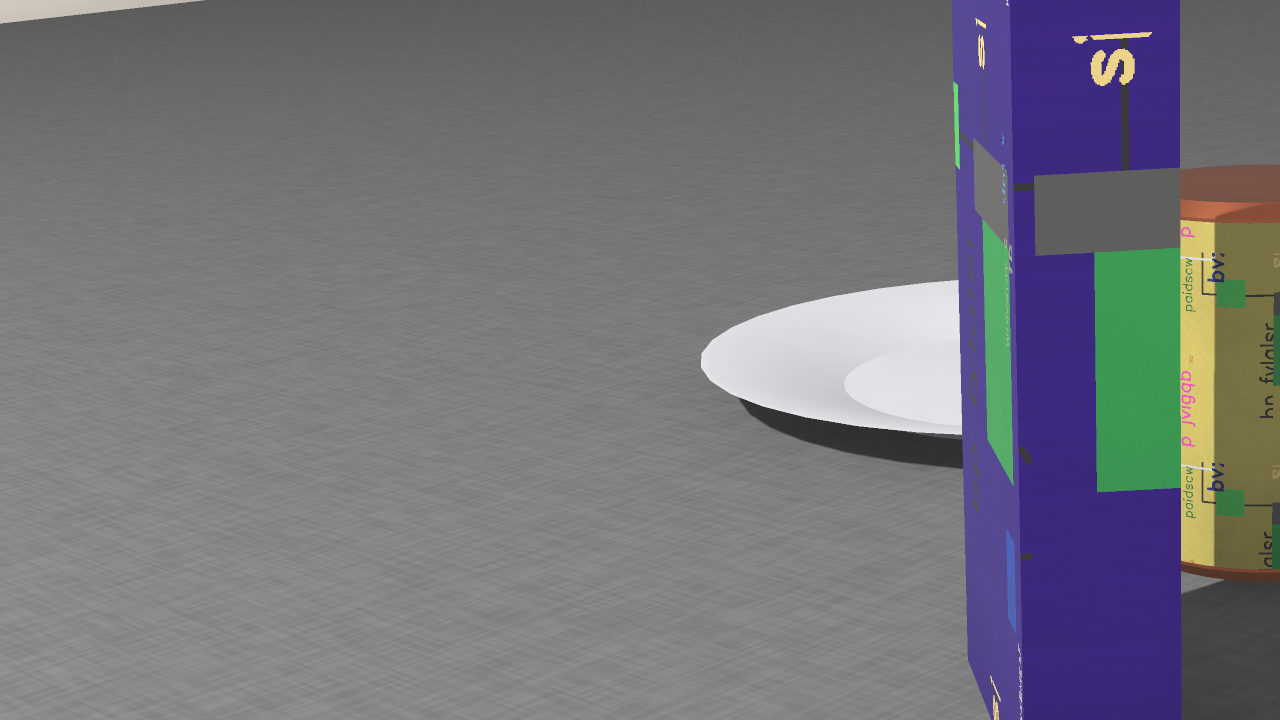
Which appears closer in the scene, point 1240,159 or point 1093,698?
point 1093,698

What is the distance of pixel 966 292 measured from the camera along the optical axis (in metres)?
0.58

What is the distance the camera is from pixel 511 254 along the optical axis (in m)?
1.23

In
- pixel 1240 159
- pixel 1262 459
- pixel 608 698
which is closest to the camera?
pixel 608 698

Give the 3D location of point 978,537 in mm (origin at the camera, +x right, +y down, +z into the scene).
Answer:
(85, 44, 584)

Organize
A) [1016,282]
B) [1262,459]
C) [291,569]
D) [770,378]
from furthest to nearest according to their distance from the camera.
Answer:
[770,378], [291,569], [1262,459], [1016,282]

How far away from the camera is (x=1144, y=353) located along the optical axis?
1.653 feet

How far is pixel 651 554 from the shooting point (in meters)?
0.72

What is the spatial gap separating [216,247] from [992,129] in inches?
32.92

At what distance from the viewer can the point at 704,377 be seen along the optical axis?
0.94 metres

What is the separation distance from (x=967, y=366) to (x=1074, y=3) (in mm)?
126

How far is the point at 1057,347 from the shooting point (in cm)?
50.3

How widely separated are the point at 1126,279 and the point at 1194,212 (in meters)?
0.16

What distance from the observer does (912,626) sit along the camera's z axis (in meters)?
0.65

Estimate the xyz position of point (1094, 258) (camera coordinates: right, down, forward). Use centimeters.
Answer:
(9.7, -2.2, 49.9)

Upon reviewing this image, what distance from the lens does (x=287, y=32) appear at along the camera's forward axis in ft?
8.55

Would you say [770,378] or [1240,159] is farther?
[1240,159]

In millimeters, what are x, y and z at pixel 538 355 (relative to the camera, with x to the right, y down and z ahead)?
(-43, -2, 996)

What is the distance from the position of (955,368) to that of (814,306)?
0.09m

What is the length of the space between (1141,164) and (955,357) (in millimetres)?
442

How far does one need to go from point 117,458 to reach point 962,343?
0.39 meters

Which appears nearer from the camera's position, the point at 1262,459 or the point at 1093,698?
the point at 1093,698

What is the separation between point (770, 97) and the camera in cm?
180.3
